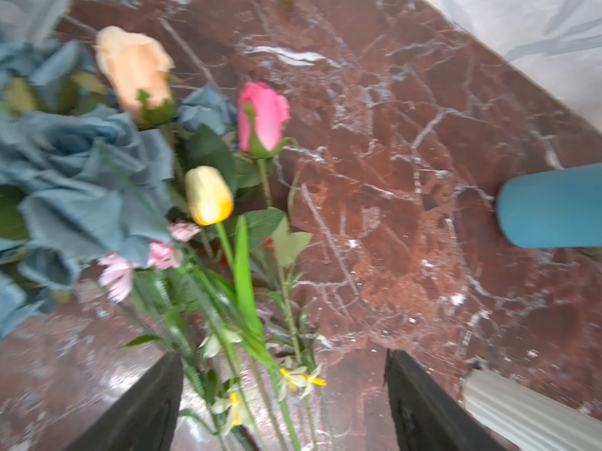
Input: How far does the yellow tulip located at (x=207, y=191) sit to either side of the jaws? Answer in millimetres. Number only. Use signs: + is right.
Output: -60
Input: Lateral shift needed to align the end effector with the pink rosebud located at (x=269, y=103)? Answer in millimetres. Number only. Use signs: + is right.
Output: -13
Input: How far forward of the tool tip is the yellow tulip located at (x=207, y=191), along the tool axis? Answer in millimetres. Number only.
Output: 126
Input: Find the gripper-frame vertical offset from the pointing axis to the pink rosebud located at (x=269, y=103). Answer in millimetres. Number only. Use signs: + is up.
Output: 71
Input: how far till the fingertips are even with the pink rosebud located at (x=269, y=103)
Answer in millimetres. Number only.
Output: 173
